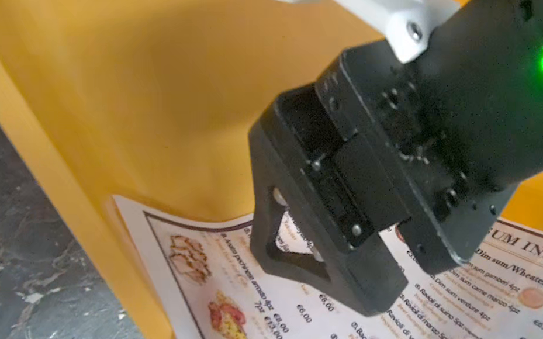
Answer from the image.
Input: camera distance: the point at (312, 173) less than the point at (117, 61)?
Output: yes
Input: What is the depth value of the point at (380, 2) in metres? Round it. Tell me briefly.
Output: The depth of the point at (380, 2) is 0.12 m.
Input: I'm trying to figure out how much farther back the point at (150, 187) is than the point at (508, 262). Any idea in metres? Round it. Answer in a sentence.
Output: Along the optical axis, the point at (150, 187) lies beyond the point at (508, 262) by 0.04 m.
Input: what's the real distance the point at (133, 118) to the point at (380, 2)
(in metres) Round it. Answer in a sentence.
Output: Going straight from the point at (133, 118) to the point at (380, 2) covers 0.13 m.
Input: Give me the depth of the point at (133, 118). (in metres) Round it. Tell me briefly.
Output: The point at (133, 118) is at a depth of 0.21 m.
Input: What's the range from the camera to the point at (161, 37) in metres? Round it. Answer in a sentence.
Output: The point at (161, 37) appears at a camera distance of 0.21 m.
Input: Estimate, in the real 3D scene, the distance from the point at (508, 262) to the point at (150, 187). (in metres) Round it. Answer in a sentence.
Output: Measured point to point, the point at (508, 262) and the point at (150, 187) are 0.17 m apart.
